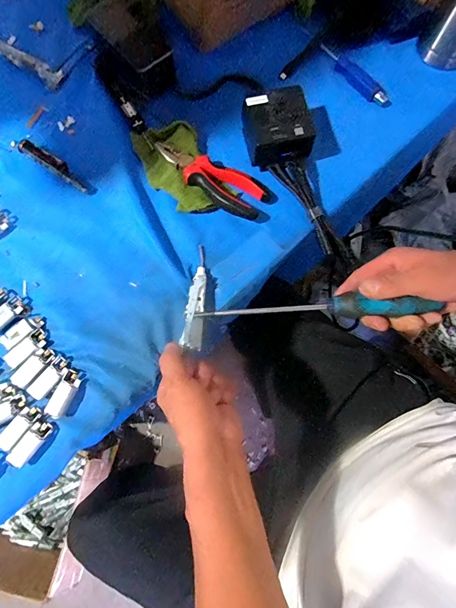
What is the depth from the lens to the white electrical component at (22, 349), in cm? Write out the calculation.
Opposite edges: (6, 364), (46, 333)
Actual size across the line of sight: about 5.6 cm
Size in the image = sqrt((46 - 6)^2 + (364 - 333)^2) = 51 px
Focal length: about 320 px
Depth = focal length * actual size / size in the image = 320 * 5.6 / 51 = 35.1 cm
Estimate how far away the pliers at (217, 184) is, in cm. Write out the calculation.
Opposite edges: (154, 142), (273, 202)
Actual size across the line of sight: about 16.5 cm
Size in the image = sqrt((273 - 154)^2 + (202 - 142)^2) = 133 px
Depth = focal length * actual size / size in the image = 320 * 16.5 / 133 = 39.7 cm
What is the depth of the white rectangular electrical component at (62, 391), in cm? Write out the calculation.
Opposite edges: (80, 373), (54, 419)
Actual size across the line of sight: about 5.7 cm
Size in the image = sqrt((80 - 54)^2 + (419 - 373)^2) = 53 px
Depth = focal length * actual size / size in the image = 320 * 5.7 / 53 = 34.4 cm
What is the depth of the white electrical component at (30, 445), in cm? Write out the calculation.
Opposite edges: (49, 422), (11, 466)
Actual size across the line of sight: about 6.0 cm
Size in the image = sqrt((49 - 11)^2 + (466 - 422)^2) = 58 px
Depth = focal length * actual size / size in the image = 320 * 6.0 / 58 = 33.1 cm
